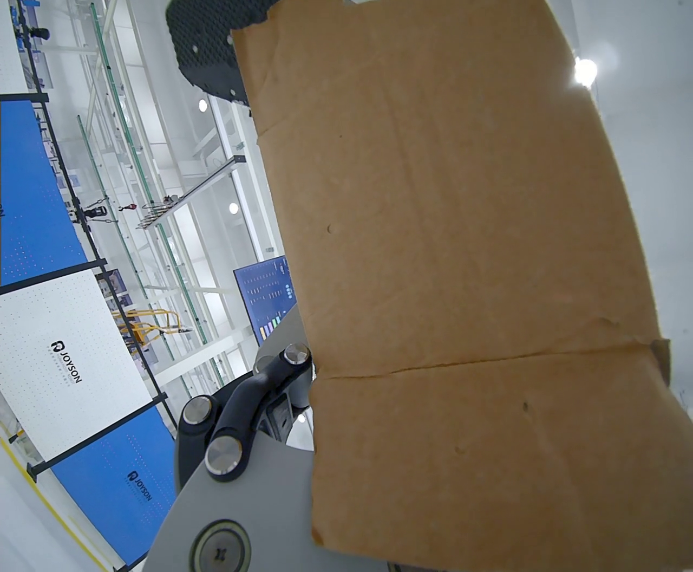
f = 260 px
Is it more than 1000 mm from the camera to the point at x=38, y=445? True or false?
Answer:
True
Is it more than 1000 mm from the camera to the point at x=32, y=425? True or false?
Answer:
True
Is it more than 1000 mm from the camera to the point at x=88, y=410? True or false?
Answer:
True
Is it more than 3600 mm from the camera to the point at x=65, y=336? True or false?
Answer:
False
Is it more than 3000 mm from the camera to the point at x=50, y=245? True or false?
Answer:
False
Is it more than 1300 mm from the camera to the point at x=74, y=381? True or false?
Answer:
True
